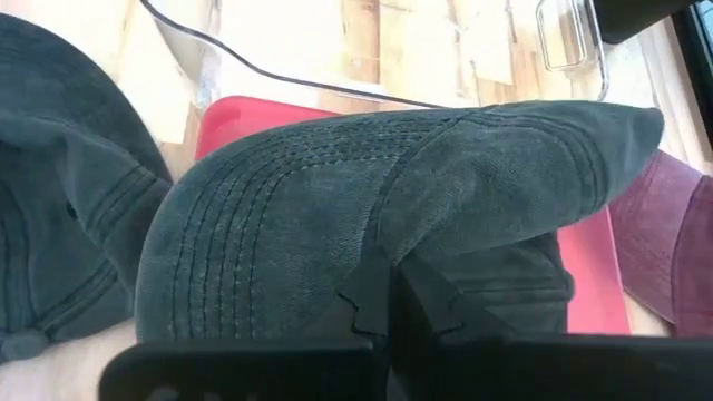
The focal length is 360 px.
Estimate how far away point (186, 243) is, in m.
0.11
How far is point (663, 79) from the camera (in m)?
0.42
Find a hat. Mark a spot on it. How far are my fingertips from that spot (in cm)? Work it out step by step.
Where the fingertips would meet: at (388, 264), depth ≈ 10.9 cm
Hat: at (85, 179), depth ≈ 17.0 cm
Ahead = object depth − fingertip depth = 17.0 − 10.9 = 6.1 cm
Right of the fingertips ≈ -13.7 cm
Down from the fingertips ≈ -2.9 cm
Total distance = √(ahead² + right² + down²) = √(6.1² + (-13.7)² + (-2.9)²) = 15.3 cm
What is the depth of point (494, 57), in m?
0.35
